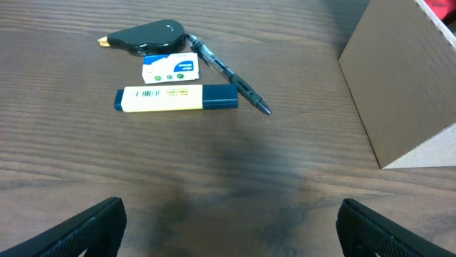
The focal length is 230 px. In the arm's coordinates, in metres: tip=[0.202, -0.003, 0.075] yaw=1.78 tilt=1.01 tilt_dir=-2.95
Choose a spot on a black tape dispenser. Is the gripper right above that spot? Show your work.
Black tape dispenser: pixel (155, 38)
Going straight down, the gripper lands at: (224, 238)
Error right in the image ≈ -0.079 m
Error up in the image ≈ 0.197 m
Image right, in the arm's axes = (cos(yaw), sin(yaw)) = (cos(1.78), sin(1.78)) = (-0.208, 0.978)
Image up, in the arm's axes = (-sin(yaw), cos(yaw)) = (-0.978, -0.208)
Move = error right × image right + error up × image up = -0.079 × (-0.208, 0.978) + 0.197 × (-0.978, -0.208) = (-0.176, -0.118) m
Goal = tip + move = (0.202, -0.003) + (-0.176, -0.118) = (0.026, -0.121) m
Distance to move = √((-0.176)² + (-0.118)²) = 0.212 m
Lined up (within 0.02 m)? 0.212 ≥ 0.02, so no
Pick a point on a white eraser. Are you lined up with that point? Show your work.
White eraser: pixel (167, 68)
Going straight down, the gripper lands at: (224, 238)
Error right in the image ≈ -0.061 m
Error up in the image ≈ 0.153 m
Image right, in the arm's axes = (cos(yaw), sin(yaw)) = (cos(1.78), sin(1.78)) = (-0.208, 0.978)
Image up, in the arm's axes = (-sin(yaw), cos(yaw)) = (-0.978, -0.208)
Move = error right × image right + error up × image up = -0.061 × (-0.208, 0.978) + 0.153 × (-0.978, -0.208) = (-0.137, -0.091) m
Goal = tip + move = (0.202, -0.003) + (-0.137, -0.091) = (0.065, -0.094) m
Distance to move = √((-0.137)² + (-0.091)²) = 0.164 m
Lined up (within 0.02 m)? 0.164 ≥ 0.02, so no
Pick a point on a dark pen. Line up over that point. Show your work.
Dark pen: pixel (200, 48)
Going straight down, the gripper lands at: (224, 238)
Error right in the image ≈ -0.030 m
Error up in the image ≈ 0.191 m
Image right, in the arm's axes = (cos(yaw), sin(yaw)) = (cos(1.78), sin(1.78)) = (-0.208, 0.978)
Image up, in the arm's axes = (-sin(yaw), cos(yaw)) = (-0.978, -0.208)
Move = error right × image right + error up × image up = -0.030 × (-0.208, 0.978) + 0.191 × (-0.978, -0.208) = (-0.181, -0.069) m
Goal = tip + move = (0.202, -0.003) + (-0.181, -0.069) = (0.021, -0.072) m
Distance to move = √((-0.181)² + (-0.069)²) = 0.194 m
Lined up already (within 0.02 m)? 0.194 ≥ 0.02, so no
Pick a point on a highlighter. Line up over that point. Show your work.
Highlighter: pixel (155, 98)
Going straight down, the gripper lands at: (224, 238)
Error right in the image ≈ -0.066 m
Error up in the image ≈ 0.115 m
Image right, in the arm's axes = (cos(yaw), sin(yaw)) = (cos(1.78), sin(1.78)) = (-0.208, 0.978)
Image up, in the arm's axes = (-sin(yaw), cos(yaw)) = (-0.978, -0.208)
Move = error right × image right + error up × image up = -0.066 × (-0.208, 0.978) + 0.115 × (-0.978, -0.208) = (-0.099, -0.088) m
Goal = tip + move = (0.202, -0.003) + (-0.099, -0.088) = (0.103, -0.091) m
Distance to move = √((-0.099)² + (-0.088)²) = 0.132 m
Lined up already (within 0.02 m)? 0.132 ≥ 0.02, so no
